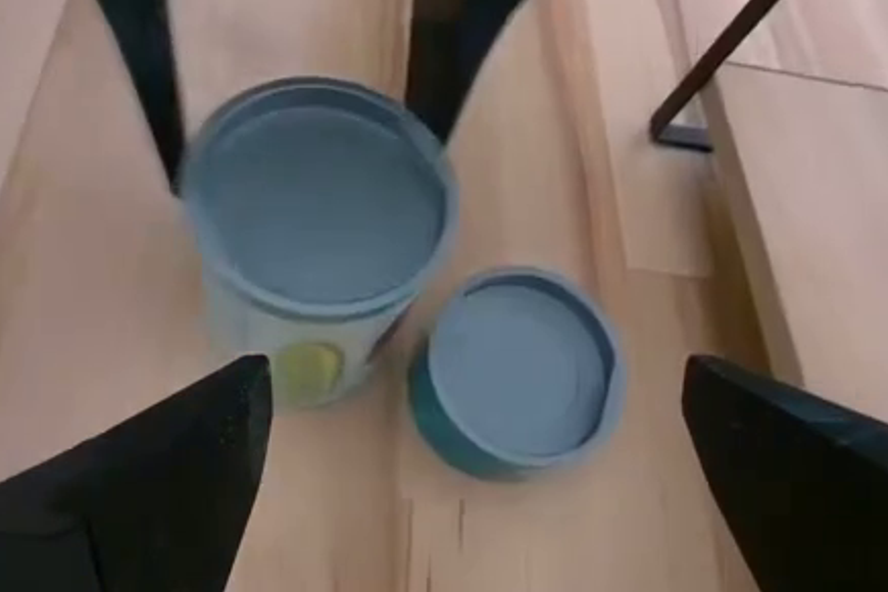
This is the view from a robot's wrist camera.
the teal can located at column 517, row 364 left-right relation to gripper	right
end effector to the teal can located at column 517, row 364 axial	9.0cm
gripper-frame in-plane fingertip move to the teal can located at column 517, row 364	1.8cm to the right, 4.7cm down
